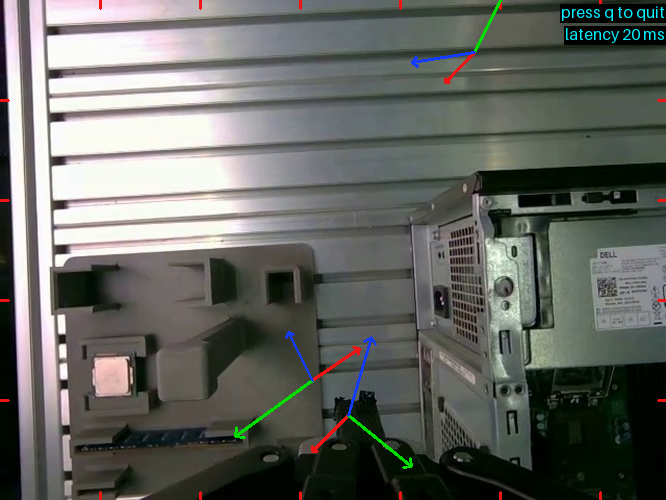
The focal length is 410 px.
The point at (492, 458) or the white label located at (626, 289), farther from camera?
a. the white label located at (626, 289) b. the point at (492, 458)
a
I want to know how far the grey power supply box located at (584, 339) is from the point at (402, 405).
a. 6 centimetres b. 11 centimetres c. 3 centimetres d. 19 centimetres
d
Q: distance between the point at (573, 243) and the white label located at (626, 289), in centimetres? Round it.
4 centimetres
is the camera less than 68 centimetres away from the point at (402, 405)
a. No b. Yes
b
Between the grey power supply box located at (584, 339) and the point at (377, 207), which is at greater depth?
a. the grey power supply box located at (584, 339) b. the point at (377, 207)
b
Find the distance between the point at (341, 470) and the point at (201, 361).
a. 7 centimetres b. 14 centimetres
b
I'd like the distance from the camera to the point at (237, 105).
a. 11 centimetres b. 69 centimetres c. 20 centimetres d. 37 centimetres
d
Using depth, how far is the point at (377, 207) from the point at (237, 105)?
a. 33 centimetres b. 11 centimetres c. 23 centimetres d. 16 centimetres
d
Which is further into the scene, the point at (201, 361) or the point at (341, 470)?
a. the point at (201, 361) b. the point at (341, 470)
a
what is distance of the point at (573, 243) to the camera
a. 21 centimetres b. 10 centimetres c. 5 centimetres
a
